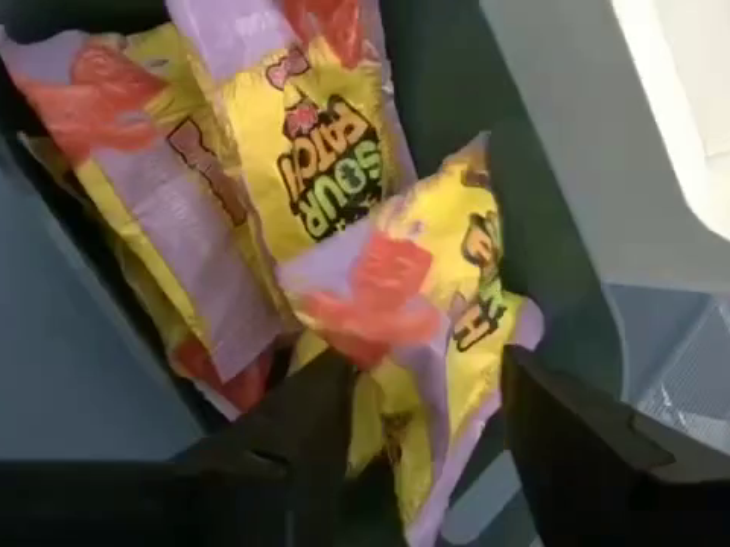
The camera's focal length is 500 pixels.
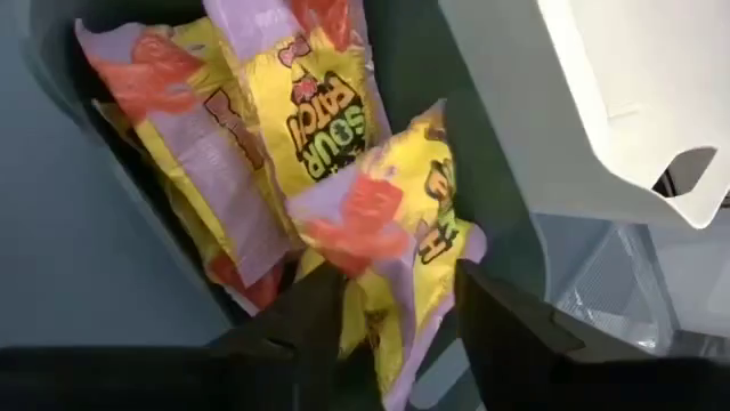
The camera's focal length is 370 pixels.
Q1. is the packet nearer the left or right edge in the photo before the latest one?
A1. Left

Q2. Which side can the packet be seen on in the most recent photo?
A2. Left

